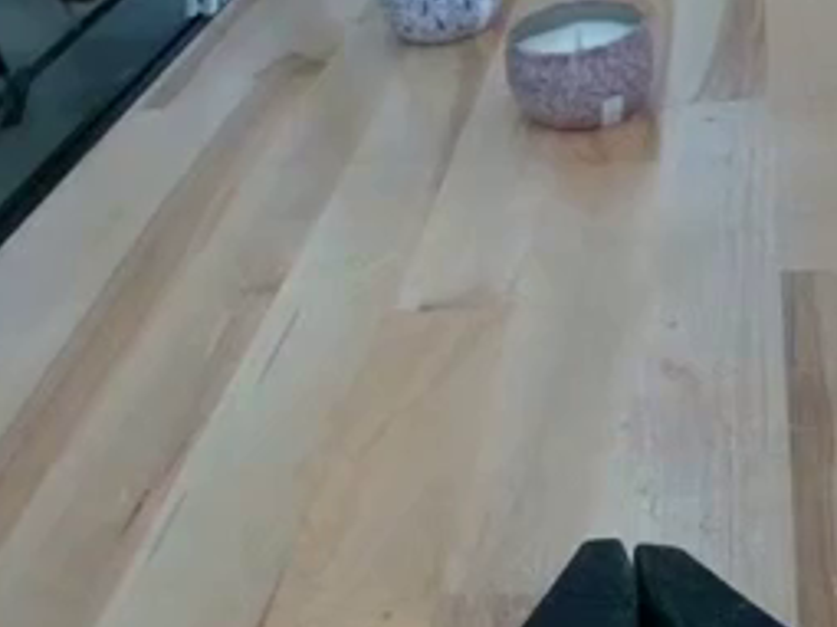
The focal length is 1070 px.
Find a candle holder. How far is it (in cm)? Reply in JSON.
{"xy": [579, 57], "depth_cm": 42.5}
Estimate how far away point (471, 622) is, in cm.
26.1
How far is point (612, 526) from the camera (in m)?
0.278
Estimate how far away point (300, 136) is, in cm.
48.9
